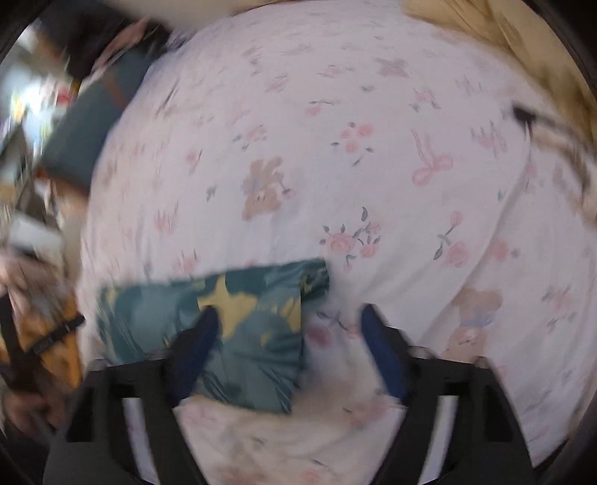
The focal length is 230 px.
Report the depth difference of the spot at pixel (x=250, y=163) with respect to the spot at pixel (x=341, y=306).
0.086 m
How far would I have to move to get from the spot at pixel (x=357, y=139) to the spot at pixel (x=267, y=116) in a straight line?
0.139 m
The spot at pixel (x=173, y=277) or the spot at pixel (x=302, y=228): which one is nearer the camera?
the spot at pixel (x=302, y=228)
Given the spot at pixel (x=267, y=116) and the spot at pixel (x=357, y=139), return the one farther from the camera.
the spot at pixel (x=267, y=116)
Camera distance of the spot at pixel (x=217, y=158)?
0.294 m
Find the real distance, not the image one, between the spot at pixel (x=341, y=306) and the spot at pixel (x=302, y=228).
0.081 m
